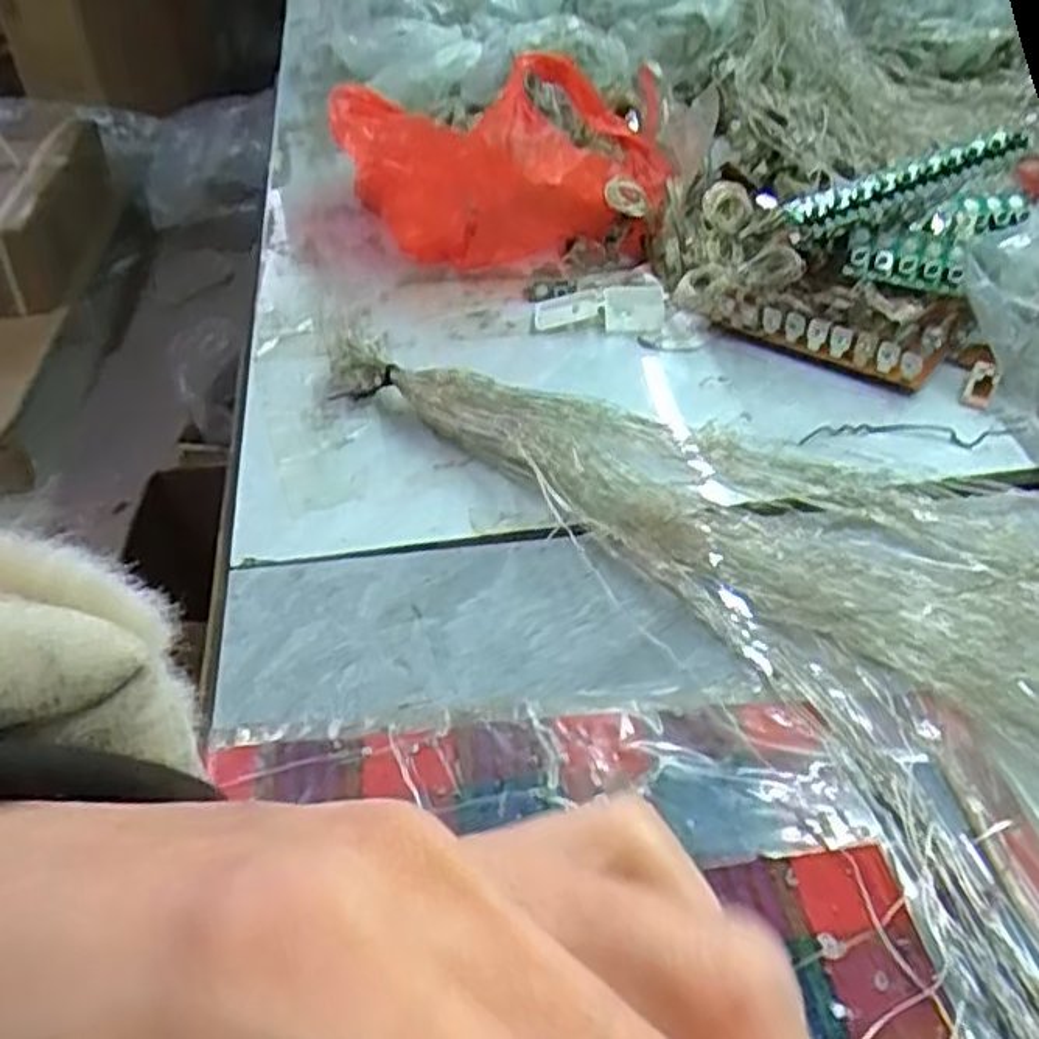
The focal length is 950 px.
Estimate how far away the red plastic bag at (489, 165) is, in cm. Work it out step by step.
Edges: (336, 144), (659, 104)
Real size ~ 15.1 cm
Size in pixels = sqrt((659 - 336)**2 + (144 - 104)**2) = 325 px
Distance = focal length * real size / size in pixels = 950 * 15.1 / 325 = 44.1 cm
